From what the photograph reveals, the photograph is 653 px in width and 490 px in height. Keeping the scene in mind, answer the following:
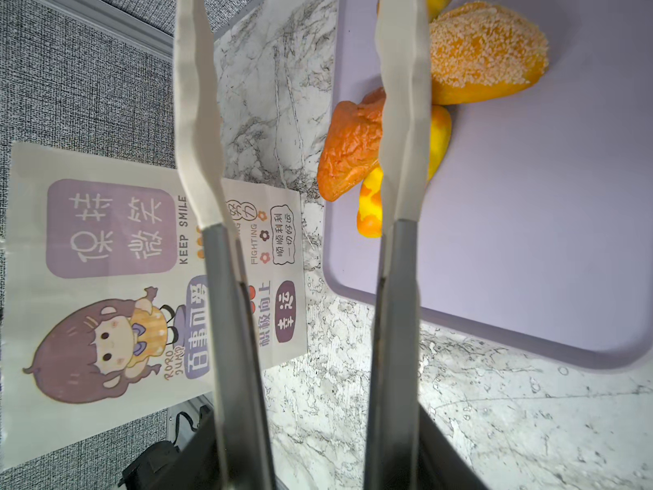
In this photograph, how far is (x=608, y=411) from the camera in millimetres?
189

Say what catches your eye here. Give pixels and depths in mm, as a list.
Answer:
- brown loaf (351,144): 234 mm
- seeded bun (486,54): 186 mm

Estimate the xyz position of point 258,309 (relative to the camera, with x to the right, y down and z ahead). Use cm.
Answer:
(-7.9, 6.9, 31.8)

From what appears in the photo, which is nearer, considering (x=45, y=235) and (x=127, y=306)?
(x=45, y=235)

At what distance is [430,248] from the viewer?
10.30 inches

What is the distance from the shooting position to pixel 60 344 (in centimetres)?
19.3

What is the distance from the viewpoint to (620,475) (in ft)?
0.610

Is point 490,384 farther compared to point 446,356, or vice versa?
point 446,356

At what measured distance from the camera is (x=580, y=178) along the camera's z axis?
192 mm

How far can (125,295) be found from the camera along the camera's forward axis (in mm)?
221

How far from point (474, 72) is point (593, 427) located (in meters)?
0.242

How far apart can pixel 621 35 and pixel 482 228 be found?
0.139m

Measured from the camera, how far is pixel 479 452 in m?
0.240

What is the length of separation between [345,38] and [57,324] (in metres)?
0.384

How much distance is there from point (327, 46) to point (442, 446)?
407 mm

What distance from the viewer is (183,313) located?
25.5 centimetres

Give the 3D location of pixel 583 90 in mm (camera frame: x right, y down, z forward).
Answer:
(177, -100, 190)
